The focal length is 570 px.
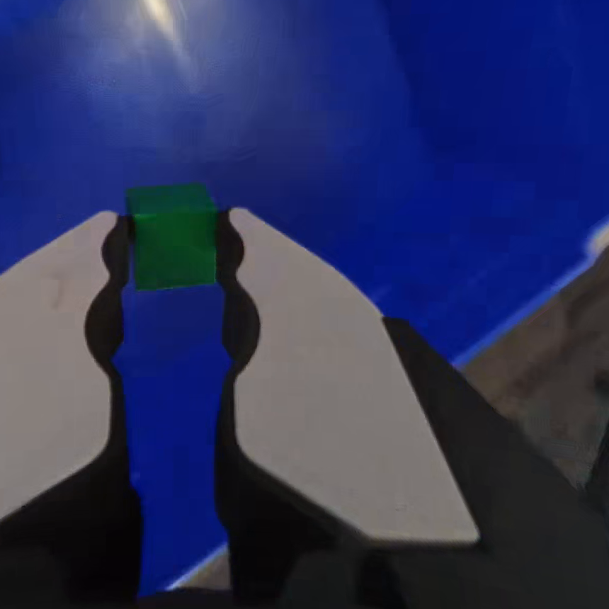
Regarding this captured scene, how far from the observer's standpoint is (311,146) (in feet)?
0.970

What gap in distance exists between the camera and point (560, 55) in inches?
10.19

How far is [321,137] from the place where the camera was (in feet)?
0.975

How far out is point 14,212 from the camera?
0.740 feet

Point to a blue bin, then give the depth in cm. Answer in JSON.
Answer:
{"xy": [234, 37], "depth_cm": 24.8}

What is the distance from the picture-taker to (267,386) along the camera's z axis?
83mm

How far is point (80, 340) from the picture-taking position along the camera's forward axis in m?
0.083
